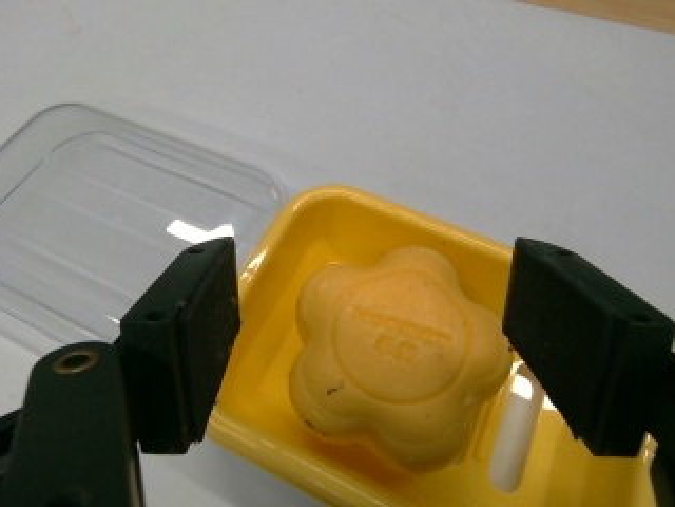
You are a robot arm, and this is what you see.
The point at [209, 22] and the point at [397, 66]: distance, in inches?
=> Estimated: 4.6 inches.
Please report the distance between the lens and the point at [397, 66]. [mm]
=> It's roughly 249 millimeters from the lens.
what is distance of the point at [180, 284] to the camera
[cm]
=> Somewhere near 7.9 centimeters.
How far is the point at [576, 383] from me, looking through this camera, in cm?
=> Somewhere near 7.7 centimeters.
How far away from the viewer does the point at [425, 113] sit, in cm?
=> 23.2 centimeters, roughly.
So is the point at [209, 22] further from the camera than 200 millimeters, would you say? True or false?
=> True.
